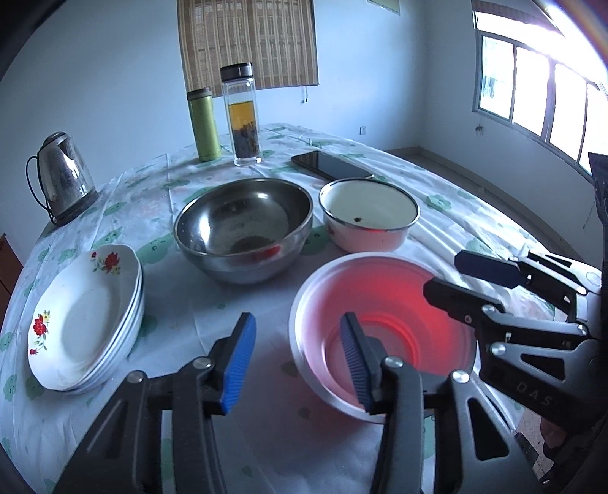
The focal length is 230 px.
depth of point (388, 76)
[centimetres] Its depth is about 190.2 centimetres.
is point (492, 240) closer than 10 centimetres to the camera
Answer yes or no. no
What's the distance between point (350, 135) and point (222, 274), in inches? approx 99.0 inches
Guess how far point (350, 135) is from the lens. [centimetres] Looks like 219.7 centimetres.
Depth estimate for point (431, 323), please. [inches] Looks like 5.7 inches.
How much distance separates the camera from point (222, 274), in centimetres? Roughly 17.4 centimetres from the viewpoint.
